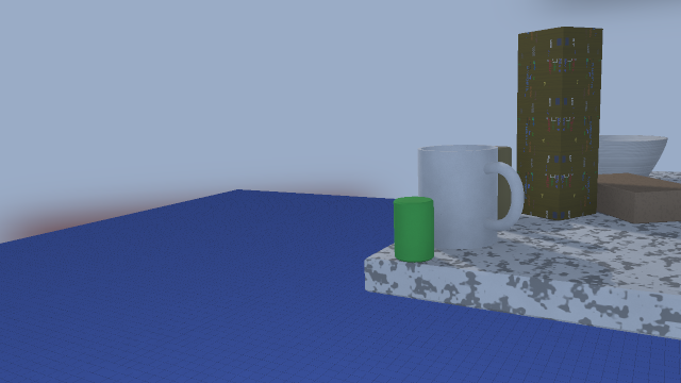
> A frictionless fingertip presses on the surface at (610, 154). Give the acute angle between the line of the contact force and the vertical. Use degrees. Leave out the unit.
70
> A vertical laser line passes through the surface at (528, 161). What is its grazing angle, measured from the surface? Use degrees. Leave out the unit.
0
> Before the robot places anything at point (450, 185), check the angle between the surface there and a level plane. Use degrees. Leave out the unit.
90
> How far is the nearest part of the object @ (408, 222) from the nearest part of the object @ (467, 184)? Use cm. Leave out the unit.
2.1
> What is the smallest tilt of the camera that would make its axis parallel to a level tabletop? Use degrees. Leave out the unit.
9
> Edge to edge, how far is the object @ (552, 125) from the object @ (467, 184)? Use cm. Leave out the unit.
9.7
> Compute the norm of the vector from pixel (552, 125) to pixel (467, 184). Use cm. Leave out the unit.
15.9
